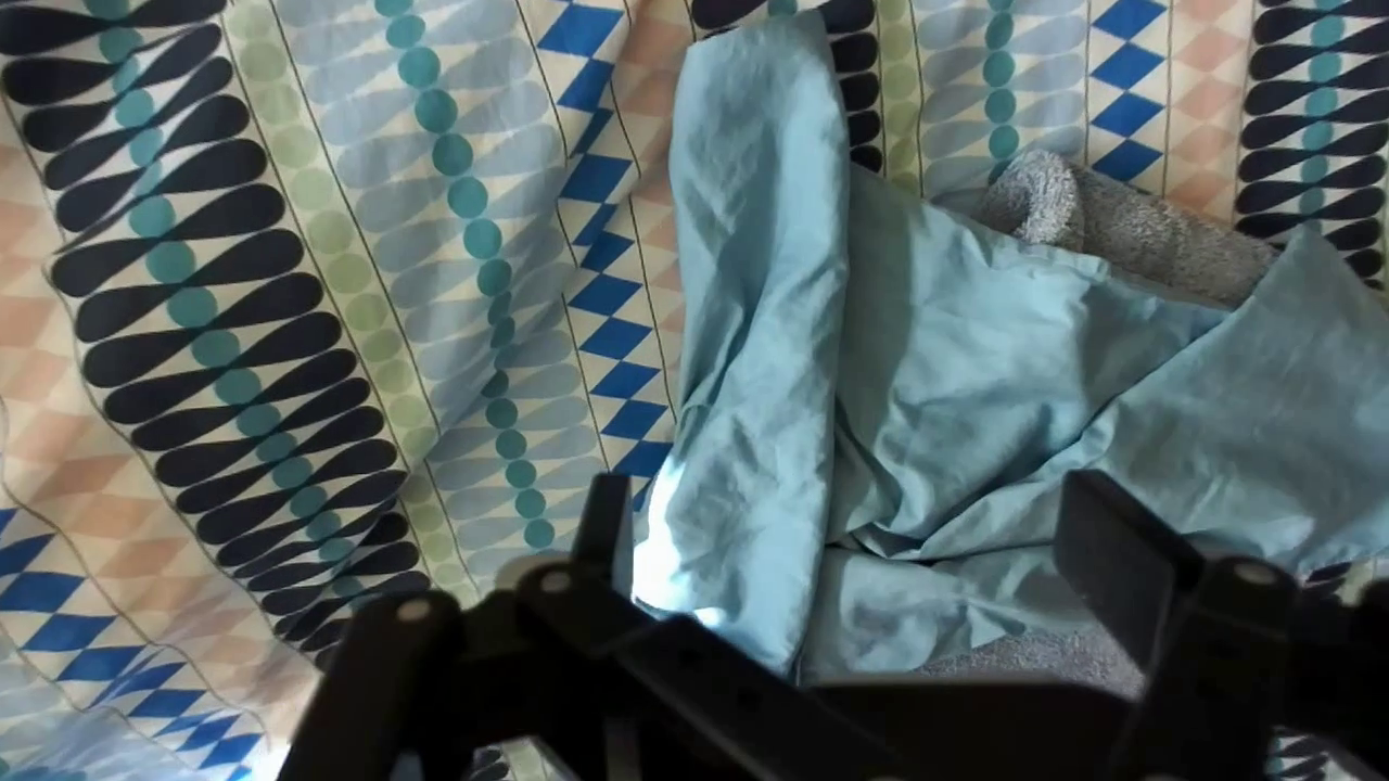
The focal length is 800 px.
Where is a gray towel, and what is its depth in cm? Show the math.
Location: (1172, 241)
Endpoints: (995, 181), (1260, 278)
Size in the image = √((1260 − 995)² + (278 − 181)²) = 282 px
True size ≈ 15.6 cm
Depth = focal length × true size / size in the image = 800 × 15.6 / 282 = 44.3 cm
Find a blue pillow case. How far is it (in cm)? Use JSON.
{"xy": [977, 358], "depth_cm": 41.7}
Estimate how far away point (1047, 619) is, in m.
0.458
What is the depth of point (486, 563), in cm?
47.7
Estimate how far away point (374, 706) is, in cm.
8.9
